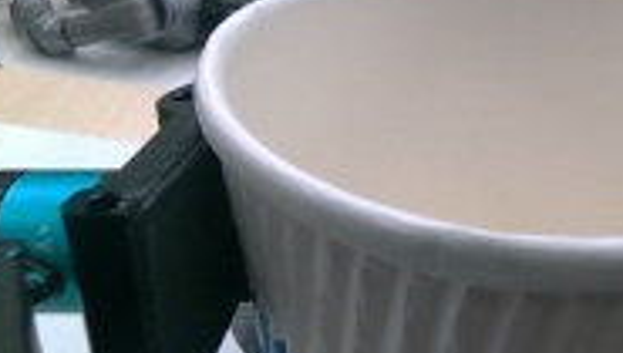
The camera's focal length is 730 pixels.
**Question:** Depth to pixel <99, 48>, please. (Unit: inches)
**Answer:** Around 81.5 inches

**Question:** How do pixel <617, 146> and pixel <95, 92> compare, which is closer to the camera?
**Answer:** Pixel <617, 146>

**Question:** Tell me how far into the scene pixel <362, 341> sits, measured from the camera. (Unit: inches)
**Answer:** Around 2.6 inches

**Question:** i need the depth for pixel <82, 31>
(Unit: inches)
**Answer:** Around 79.5 inches

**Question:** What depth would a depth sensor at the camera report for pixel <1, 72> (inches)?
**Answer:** Around 25.7 inches

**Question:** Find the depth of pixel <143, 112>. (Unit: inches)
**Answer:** Around 23.5 inches

